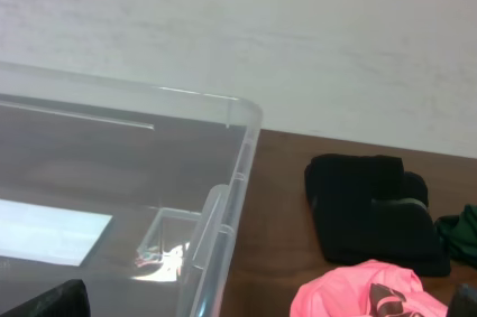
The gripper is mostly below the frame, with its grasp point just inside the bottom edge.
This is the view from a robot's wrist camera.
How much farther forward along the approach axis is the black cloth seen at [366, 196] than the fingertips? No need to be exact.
0.29 m
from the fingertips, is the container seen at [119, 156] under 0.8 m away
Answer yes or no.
yes
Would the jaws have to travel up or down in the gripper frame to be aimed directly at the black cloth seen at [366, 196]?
down
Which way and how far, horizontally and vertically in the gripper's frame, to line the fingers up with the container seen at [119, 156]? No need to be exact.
0.15 m to the left, then 0.06 m down
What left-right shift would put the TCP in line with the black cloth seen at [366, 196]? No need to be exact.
0.11 m to the right
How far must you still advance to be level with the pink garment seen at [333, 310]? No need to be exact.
0.12 m
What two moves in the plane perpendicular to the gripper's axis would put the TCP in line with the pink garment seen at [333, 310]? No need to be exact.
0.05 m to the right, then 0.12 m down
